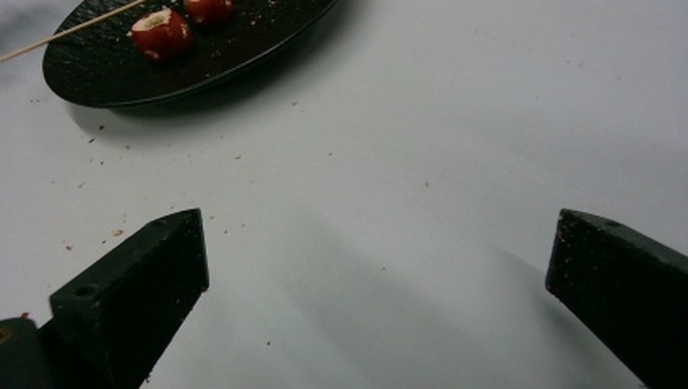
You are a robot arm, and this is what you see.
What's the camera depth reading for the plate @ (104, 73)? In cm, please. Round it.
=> 21 cm
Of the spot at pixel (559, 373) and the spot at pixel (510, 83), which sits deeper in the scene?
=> the spot at pixel (510, 83)
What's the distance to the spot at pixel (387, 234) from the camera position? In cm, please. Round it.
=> 13 cm
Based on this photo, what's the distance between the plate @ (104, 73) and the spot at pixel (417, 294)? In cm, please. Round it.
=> 22 cm
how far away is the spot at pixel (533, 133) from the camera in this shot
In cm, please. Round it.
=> 14 cm
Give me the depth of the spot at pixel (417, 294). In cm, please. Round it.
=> 11 cm
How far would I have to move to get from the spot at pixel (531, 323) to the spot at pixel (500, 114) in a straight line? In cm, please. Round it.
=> 8 cm
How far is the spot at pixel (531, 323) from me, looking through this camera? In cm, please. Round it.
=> 10 cm
